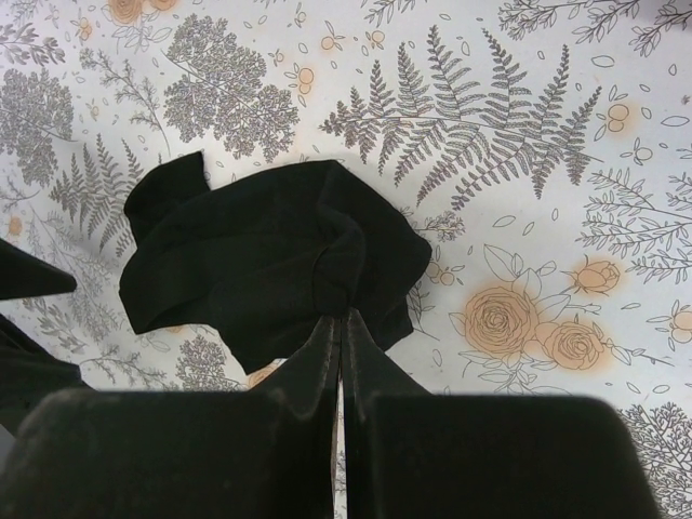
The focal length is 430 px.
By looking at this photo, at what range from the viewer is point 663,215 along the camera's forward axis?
0.21m

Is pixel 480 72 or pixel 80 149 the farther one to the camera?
pixel 80 149

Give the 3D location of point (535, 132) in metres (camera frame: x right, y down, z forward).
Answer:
(0.102, -0.071, 0.227)

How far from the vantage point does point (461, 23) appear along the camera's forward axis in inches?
9.28

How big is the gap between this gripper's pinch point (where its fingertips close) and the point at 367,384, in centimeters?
6.8

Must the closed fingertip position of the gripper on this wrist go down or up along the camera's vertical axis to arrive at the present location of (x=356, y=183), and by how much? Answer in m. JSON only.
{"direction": "up", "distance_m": 0.070}

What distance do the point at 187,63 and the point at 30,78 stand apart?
7.37 inches

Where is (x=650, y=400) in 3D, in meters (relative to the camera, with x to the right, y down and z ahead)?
(0.158, 0.071, 0.219)

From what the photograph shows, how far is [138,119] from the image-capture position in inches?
13.31

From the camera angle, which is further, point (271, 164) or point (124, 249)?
point (124, 249)

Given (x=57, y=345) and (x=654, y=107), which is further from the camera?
(x=57, y=345)

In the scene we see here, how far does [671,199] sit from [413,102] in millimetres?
143

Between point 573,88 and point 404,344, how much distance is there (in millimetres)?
171

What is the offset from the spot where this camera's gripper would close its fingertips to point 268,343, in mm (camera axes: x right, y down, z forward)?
(-52, 35, 143)

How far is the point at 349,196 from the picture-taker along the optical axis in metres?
0.26

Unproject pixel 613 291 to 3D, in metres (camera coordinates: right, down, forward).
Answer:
(0.140, 0.014, 0.220)

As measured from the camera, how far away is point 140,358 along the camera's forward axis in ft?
1.20

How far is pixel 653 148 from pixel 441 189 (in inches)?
4.15

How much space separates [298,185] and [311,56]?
3.28 inches

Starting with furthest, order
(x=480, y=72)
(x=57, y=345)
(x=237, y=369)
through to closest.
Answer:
(x=57, y=345) > (x=237, y=369) > (x=480, y=72)

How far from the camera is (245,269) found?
0.29 meters

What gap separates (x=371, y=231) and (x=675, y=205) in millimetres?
153

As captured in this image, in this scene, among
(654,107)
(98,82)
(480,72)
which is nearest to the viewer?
(654,107)

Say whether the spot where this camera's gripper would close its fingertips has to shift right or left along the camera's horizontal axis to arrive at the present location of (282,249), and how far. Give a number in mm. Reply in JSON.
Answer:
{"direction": "left", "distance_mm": 40}

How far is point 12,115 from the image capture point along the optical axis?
1.318 ft

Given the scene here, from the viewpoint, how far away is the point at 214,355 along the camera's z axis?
33.3 centimetres

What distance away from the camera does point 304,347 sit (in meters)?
0.10
